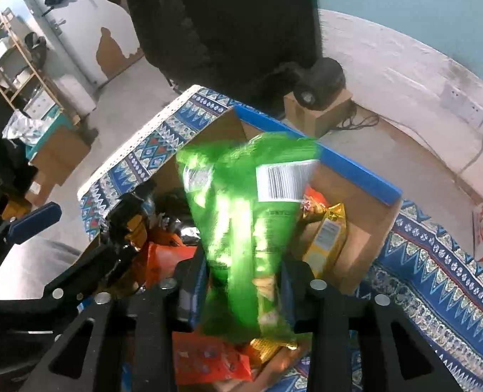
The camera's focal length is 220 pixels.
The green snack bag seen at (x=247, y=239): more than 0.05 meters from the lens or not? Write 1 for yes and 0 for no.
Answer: 1
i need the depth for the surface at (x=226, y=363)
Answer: That's 0.145 meters.
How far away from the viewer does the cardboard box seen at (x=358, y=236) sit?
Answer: The camera is 0.246 meters from the cardboard box seen at (x=358, y=236).
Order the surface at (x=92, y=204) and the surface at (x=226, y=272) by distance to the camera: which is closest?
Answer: The surface at (x=226, y=272) is closer.
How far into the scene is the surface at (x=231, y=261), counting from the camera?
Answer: Around 0.091 meters.
